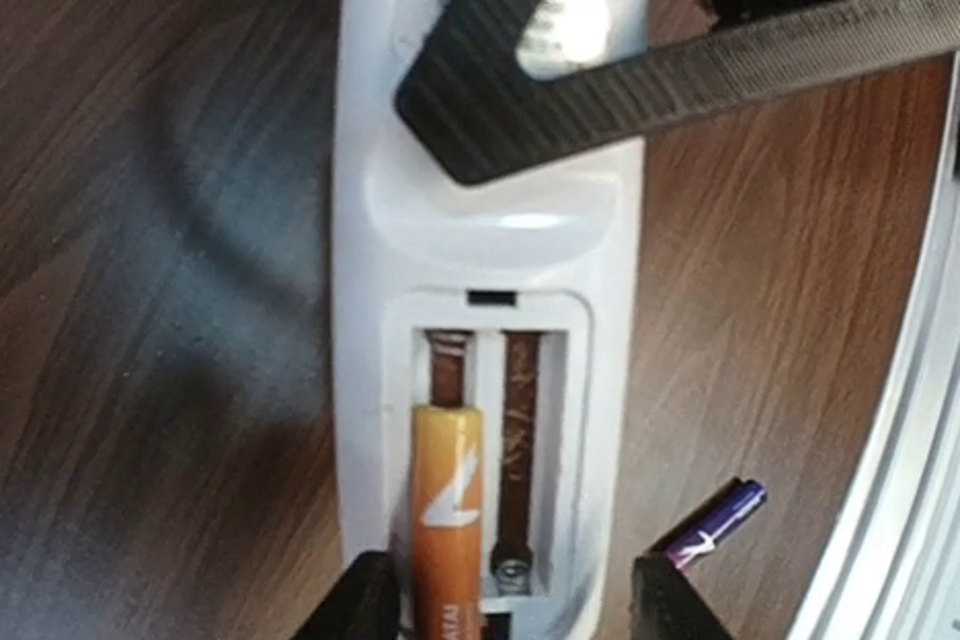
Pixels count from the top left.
**Determine the lateral and vertical displacement of the end effector required to align it with the orange battery @ (444,433) in the gripper frame. (in inches) Use a full sentence.**
Before approaching the orange battery @ (444,433), the arm must first move 0.4 inches to the left and 0.9 inches up.

**Does the purple-blue battery @ (741,499) sit on the left-hand side of the gripper in this picture? True or false?**
false

